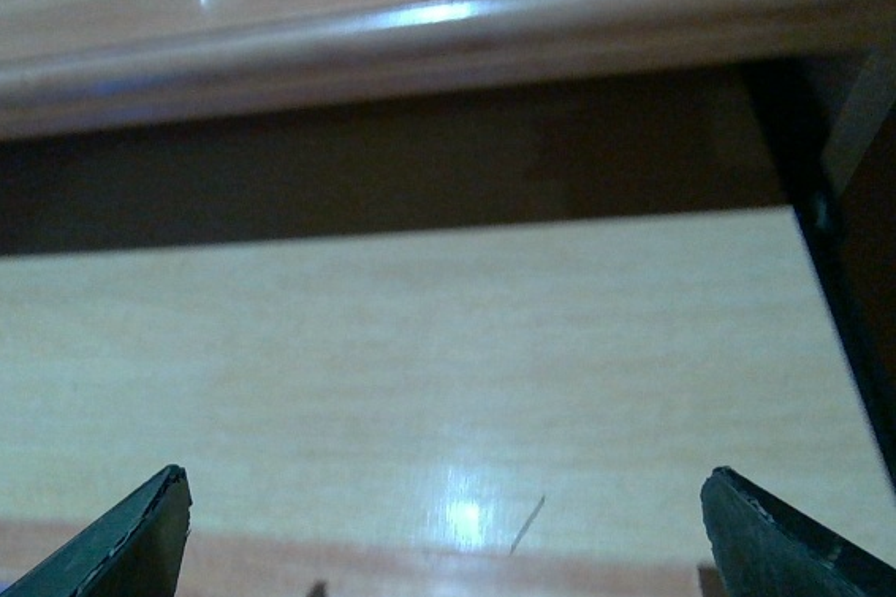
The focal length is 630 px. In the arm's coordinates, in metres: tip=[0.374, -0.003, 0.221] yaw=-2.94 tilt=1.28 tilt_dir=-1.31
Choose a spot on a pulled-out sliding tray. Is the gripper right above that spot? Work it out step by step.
Pulled-out sliding tray: pixel (360, 374)
Going straight down, the gripper lands at: (461, 596)
Gap right in the image ~ -0.026 m
Gap up in the image ~ 0.072 m
Image right, in the arm's axes = (cos(yaw), sin(yaw)) = (cos(-2.94), sin(-2.94)) = (-0.980, -0.200)
Image up, in the arm's axes = (-sin(yaw), cos(yaw)) = (0.200, -0.980)
Move = gap right * image right + gap up * image up = -0.026 * (-0.980, -0.200) + 0.072 * (0.200, -0.980) = (0.040, -0.065) m
New position = tip + move = (0.374, -0.003) + (0.040, -0.065) = (0.414, -0.068) m
Distance to move = sqrt(0.040**2 + (-0.065)**2) = 0.076 m
Lined up (within 0.02 m)? 0.076 >= 0.02, so no
